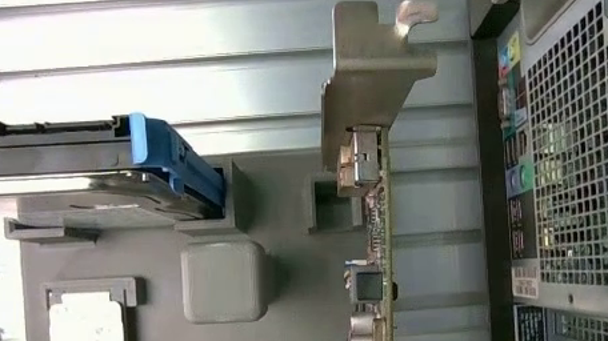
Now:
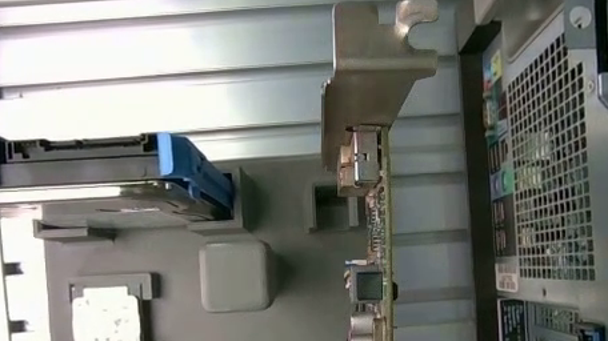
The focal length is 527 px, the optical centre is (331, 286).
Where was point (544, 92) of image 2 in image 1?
[573, 74]
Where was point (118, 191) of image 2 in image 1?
[86, 182]
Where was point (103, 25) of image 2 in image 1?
[85, 8]
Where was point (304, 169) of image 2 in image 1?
[303, 165]
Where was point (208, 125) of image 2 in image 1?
[200, 117]
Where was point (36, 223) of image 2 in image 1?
[8, 222]
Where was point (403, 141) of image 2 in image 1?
[407, 135]
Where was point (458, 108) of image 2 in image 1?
[470, 97]
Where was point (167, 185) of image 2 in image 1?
[144, 176]
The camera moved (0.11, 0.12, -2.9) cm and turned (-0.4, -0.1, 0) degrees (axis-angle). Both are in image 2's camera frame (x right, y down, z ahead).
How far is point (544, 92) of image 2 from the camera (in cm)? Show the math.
Same point in image 1: (573, 74)
Lens distortion: small
With the camera's turn undone = (573, 74) rotated by (0.4, 0.1, 0) degrees = (575, 70)
Shift in x = 575 − 544 = 31 px
Pixels from centre = 575 − 331 = 244 px
Depth = (focal length × move right − pixels from centre × move ahead) / shift = (527 × 0.11 − 244 × (-2.9)) / 31 = (57.97 − (-707.6)) / 31 = 765.57 / 31 = 24.7 cm
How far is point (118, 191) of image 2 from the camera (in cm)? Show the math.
Same point in image 1: (86, 182)
Lens distortion: small
With the camera's turn undone = (86, 182) rotated by (0.4, 0.1, 0) degrees = (87, 178)
Shift in x = 87 − 118 = -31 px
Pixels from centre = 87 − 331 = -244 px
Depth = (focal length × move right − pixels from centre × move ahead) / shift = (527 × 0.11 − (-244) × (-2.9)) / (-31) = (57.97 − 707.6) / (-31) = -649.63 / (-31) = 21.0 cm
